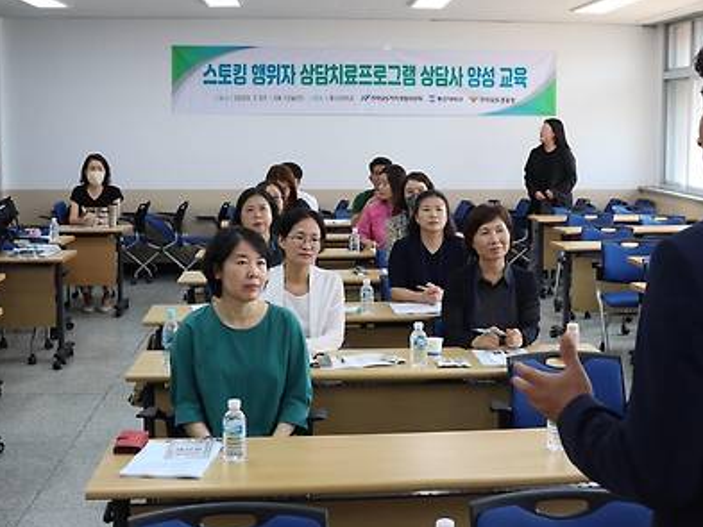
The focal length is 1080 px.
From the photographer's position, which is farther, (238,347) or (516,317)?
(516,317)

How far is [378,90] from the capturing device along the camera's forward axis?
543 inches

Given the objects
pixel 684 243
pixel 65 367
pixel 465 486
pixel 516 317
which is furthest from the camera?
pixel 65 367

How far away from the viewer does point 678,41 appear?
1370cm

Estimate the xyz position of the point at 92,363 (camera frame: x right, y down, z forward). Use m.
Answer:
(-2.00, 0.77, 8.35)

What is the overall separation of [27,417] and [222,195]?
7250 millimetres

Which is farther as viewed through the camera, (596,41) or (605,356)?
(596,41)

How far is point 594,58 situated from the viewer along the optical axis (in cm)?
1406

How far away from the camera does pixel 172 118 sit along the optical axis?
13.7 meters

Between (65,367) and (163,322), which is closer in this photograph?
(163,322)

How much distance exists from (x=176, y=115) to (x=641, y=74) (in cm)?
606

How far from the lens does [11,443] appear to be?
6.22 m

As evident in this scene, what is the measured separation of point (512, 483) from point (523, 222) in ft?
32.5

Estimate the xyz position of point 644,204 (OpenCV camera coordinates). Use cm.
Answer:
(372, -75, 1363)

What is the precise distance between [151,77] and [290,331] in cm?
1019

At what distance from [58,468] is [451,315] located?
225 cm

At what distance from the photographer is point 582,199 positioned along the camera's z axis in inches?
552

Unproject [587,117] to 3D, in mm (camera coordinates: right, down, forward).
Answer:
(3100, -1925, 14149)

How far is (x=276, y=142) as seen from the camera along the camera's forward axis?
543 inches

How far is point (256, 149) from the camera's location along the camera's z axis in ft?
45.2

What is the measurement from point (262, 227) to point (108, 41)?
784 cm

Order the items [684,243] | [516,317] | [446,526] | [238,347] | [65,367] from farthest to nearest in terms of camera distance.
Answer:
[65,367]
[516,317]
[238,347]
[446,526]
[684,243]

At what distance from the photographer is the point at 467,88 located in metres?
13.9
